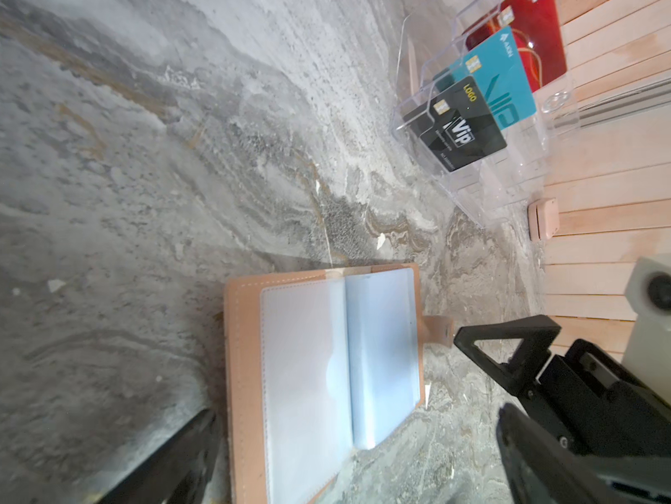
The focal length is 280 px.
From the fingertips, the distance to the teal card near (491, 61) comes to 227 millimeters.
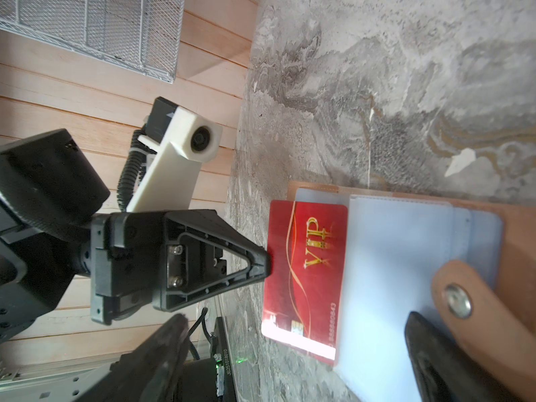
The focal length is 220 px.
From the fingertips, the distance to the red credit card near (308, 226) comes to 51 millimeters.
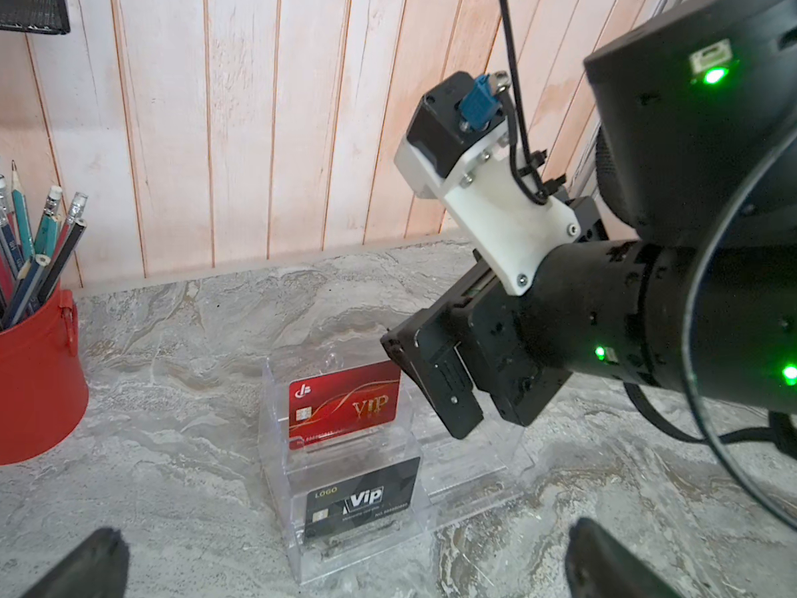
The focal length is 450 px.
From the fingertips, the distance to the red metal pencil cup comes to 279 millimeters.
